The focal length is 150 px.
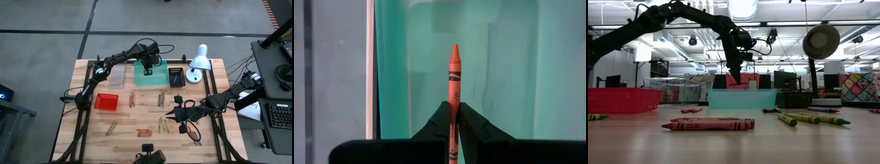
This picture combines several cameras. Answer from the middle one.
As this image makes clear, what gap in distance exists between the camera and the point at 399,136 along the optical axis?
208 millimetres

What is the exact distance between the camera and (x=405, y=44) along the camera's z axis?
0.661ft

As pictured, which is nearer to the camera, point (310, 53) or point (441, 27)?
point (441, 27)

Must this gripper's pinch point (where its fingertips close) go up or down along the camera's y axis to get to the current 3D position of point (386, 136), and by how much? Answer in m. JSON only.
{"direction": "down", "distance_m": 0.055}

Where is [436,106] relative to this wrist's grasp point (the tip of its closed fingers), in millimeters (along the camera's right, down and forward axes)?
(-16, 14, 97)

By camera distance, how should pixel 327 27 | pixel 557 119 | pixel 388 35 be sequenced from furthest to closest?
pixel 327 27 → pixel 557 119 → pixel 388 35

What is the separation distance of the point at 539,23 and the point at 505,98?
102 mm

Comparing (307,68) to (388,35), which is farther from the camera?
(307,68)

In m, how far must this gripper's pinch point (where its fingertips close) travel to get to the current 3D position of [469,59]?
0.104

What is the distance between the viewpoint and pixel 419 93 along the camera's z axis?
0.683ft

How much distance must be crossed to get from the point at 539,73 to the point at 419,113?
16.8 cm

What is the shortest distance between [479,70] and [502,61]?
3.0 cm

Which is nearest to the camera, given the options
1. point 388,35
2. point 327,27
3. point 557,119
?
point 388,35

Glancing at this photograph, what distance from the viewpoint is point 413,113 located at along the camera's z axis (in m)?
0.211

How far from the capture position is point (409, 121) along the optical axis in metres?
0.212

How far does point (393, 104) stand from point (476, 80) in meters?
0.116

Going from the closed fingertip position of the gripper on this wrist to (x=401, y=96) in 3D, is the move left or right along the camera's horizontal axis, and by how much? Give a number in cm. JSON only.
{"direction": "left", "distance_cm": 6.5}

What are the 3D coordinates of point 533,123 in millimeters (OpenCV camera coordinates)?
(120, 54, 193)

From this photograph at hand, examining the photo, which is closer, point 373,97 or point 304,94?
point 373,97

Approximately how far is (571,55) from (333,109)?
34.2 cm

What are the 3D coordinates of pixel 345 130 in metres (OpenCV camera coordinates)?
(-0.151, 0.074, 0.230)

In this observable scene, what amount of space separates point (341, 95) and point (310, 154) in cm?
11.9

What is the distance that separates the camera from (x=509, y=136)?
0.203ft

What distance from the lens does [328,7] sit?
0.215m

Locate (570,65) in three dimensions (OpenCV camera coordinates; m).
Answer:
(0.160, -0.022, 0.181)

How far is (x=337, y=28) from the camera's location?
0.709 feet

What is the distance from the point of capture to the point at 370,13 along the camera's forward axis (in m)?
0.203
